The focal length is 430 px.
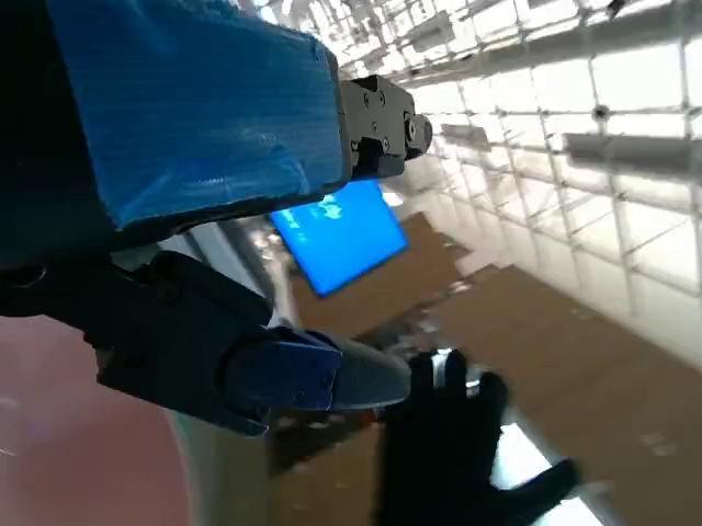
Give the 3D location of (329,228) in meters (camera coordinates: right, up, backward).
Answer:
(-0.063, 0.117, -1.354)

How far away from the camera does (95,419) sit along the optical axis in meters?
0.294

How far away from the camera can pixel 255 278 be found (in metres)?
1.250

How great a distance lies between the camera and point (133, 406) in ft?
1.003

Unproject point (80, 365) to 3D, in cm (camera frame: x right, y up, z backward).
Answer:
(-18.1, -6.7, -28.7)

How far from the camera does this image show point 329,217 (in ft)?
4.431

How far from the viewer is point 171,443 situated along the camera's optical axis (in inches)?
12.08

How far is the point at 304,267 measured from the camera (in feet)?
4.418

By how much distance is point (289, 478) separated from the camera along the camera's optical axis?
8.491 ft

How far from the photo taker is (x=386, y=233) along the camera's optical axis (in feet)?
4.617

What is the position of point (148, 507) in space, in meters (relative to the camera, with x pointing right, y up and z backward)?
(-0.133, -0.160, -0.282)

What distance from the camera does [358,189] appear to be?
1364mm
